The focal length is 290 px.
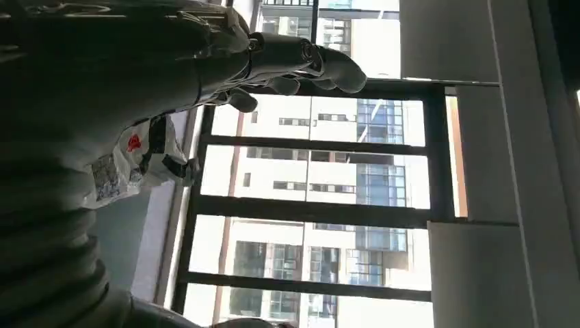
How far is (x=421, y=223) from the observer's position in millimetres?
2269

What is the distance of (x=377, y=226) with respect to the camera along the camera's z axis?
231.8 centimetres
